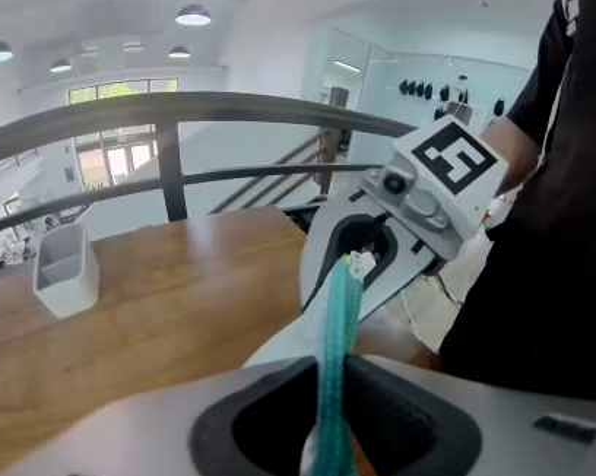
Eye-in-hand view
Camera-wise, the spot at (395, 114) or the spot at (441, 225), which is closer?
spot at (441, 225)

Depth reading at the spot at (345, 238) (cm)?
17.7

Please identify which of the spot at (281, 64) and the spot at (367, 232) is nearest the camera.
spot at (367, 232)

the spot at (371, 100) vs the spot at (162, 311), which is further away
spot at (371, 100)

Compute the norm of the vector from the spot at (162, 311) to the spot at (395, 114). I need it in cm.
419.0

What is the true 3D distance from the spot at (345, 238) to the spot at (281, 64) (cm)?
410.0

